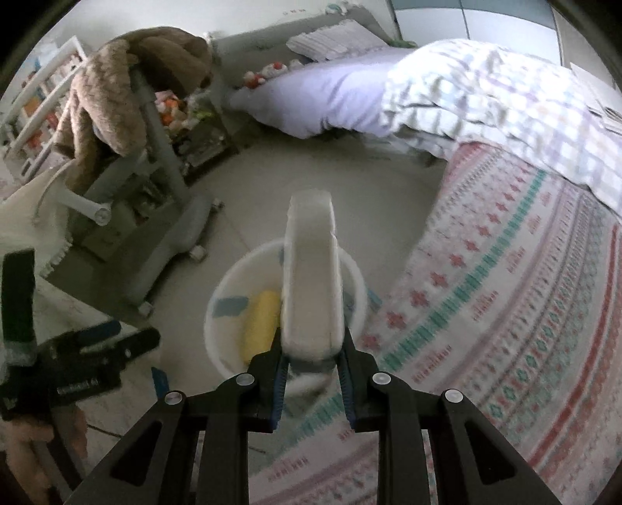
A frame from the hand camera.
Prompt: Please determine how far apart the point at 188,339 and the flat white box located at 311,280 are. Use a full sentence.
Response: The distance from the point at 188,339 to the flat white box located at 311,280 is 69.4 centimeters.

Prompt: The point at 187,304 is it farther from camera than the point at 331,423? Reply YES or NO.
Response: YES

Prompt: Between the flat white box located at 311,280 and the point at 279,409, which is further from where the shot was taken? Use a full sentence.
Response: Of the two, the point at 279,409 and the flat white box located at 311,280, the farther is the flat white box located at 311,280.

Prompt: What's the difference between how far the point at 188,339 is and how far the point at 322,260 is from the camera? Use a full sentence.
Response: The offset in depth of the point at 188,339 relative to the point at 322,260 is 54.5 centimeters.

